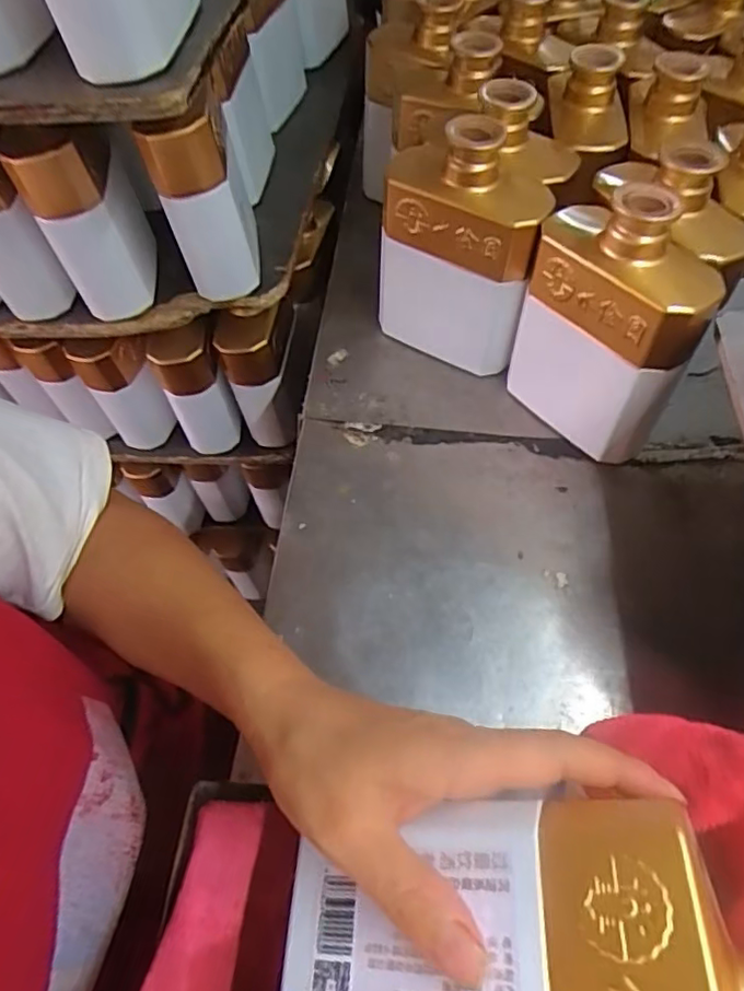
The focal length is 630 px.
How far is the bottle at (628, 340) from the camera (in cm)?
40.8
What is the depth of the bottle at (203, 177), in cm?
48.5
